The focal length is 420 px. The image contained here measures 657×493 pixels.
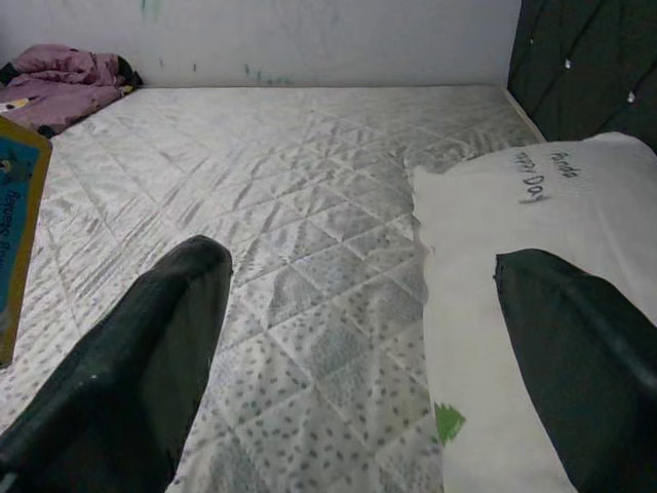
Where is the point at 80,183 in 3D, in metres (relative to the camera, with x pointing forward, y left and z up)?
(0.916, 0.542, 0.132)

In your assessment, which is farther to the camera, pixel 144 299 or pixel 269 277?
pixel 269 277

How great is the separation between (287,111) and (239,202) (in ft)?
1.713

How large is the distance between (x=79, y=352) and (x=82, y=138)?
1.289m

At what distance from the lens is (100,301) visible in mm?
599

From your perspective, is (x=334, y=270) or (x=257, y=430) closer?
(x=257, y=430)

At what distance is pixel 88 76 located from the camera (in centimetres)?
141.1

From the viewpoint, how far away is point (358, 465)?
0.401m

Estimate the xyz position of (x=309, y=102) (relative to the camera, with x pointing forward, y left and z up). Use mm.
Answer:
(1286, 59, 434)

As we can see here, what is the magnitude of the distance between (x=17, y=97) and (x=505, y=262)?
172.0 cm

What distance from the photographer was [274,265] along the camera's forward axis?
64.8 cm

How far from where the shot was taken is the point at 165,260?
0.277 ft

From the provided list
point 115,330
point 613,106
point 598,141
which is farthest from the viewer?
point 613,106

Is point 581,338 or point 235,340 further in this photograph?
point 235,340

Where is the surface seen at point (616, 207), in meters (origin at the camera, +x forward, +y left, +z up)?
(0.417, -0.286, 0.036)

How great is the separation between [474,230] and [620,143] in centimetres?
28.7

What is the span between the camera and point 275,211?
77.7cm

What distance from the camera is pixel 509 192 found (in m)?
0.501

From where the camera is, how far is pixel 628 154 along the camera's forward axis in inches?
21.42

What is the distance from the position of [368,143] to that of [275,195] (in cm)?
31.2

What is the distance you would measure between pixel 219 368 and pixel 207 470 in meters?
0.119

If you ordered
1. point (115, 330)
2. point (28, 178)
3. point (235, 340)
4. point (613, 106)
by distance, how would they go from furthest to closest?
point (613, 106) > point (235, 340) > point (28, 178) > point (115, 330)

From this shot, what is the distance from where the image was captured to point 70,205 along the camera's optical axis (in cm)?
83.6
